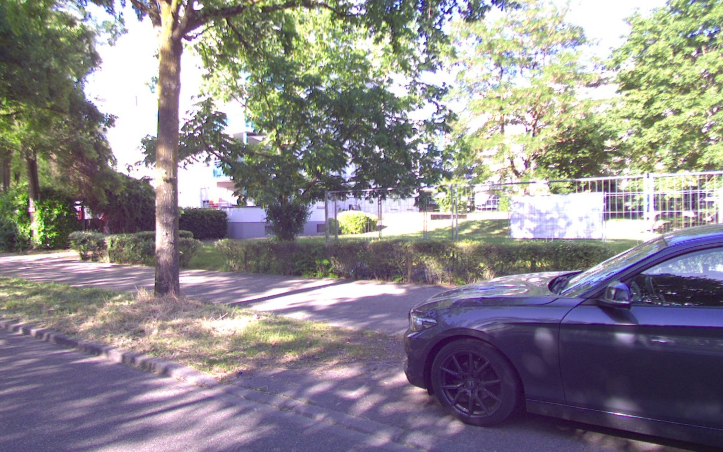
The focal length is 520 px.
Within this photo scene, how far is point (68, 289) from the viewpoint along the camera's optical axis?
35.1 feet

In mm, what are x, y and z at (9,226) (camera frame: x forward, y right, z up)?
(22442, -16292, -56)

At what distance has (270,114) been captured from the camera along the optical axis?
664 inches

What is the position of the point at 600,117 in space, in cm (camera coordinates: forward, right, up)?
(2455, 1049, 470)

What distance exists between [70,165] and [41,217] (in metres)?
2.77

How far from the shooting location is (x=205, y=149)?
17.0 m

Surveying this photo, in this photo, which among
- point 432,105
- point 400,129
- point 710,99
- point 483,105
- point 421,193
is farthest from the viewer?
point 483,105

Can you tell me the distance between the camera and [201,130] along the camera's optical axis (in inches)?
566

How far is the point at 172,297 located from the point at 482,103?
21210mm

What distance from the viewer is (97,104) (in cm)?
1870

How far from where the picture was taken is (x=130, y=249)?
16.7 m

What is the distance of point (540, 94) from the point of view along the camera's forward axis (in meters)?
23.5

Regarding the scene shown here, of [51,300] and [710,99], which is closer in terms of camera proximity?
[51,300]

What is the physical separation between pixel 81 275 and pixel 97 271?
1189 millimetres

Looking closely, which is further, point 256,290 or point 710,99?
point 710,99

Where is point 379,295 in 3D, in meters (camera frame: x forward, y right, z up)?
(9.41, 0.29, -1.20)

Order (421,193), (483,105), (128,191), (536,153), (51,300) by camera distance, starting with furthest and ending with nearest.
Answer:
(536,153)
(483,105)
(128,191)
(421,193)
(51,300)

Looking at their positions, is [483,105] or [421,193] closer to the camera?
[421,193]

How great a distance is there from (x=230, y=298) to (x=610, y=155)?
22448 millimetres

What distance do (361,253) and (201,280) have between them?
3.98m

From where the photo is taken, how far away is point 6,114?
19240mm

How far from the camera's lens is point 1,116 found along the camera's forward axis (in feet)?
54.2

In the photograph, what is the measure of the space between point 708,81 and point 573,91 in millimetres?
4760
